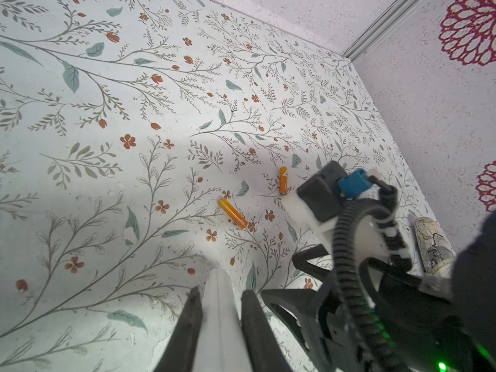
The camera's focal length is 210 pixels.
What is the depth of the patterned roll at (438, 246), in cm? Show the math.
Physical size ~ 6.3 cm
Edges: (419, 250), (450, 244)
Size in pixels = sqrt((450 - 419)**2 + (250 - 244)**2) = 32 px
Distance from the camera = focal length * physical size / size in pixels = 210 * 6.3 / 32 = 41.3 cm
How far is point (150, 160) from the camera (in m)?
0.244
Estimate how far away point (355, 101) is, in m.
0.593
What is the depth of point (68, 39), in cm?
25.4
